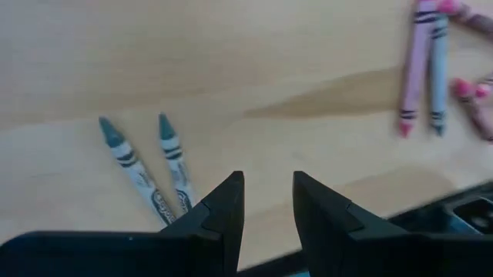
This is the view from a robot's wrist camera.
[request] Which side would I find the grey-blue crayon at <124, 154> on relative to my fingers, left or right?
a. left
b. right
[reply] a
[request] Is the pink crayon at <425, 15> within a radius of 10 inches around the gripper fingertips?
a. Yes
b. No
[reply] a
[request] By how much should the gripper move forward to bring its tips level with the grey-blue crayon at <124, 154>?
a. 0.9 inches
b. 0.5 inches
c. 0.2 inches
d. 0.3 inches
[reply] a
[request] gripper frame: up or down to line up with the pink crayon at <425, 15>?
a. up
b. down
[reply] a
